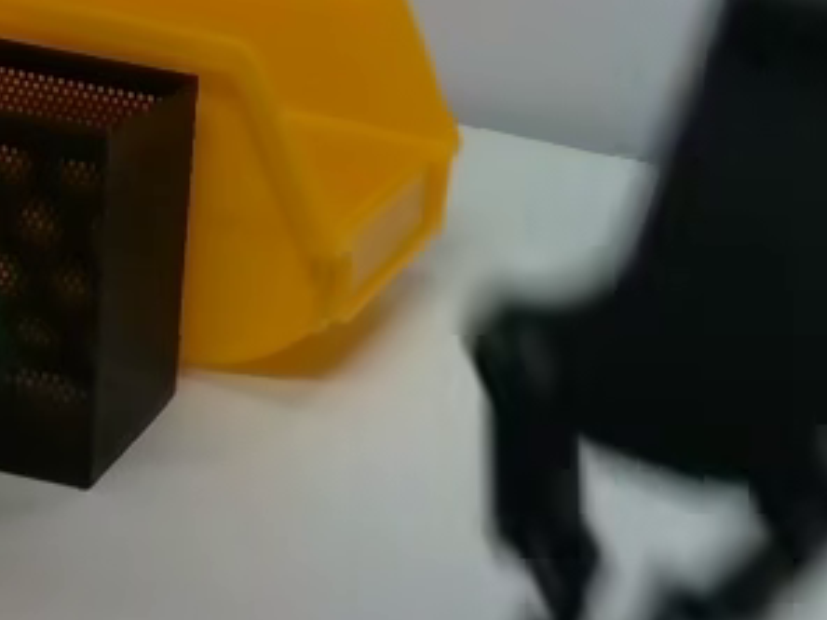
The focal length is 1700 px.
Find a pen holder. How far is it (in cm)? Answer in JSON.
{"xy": [26, 255], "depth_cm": 47.2}
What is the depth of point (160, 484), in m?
0.505
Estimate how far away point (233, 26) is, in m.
0.649
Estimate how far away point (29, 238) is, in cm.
47.0
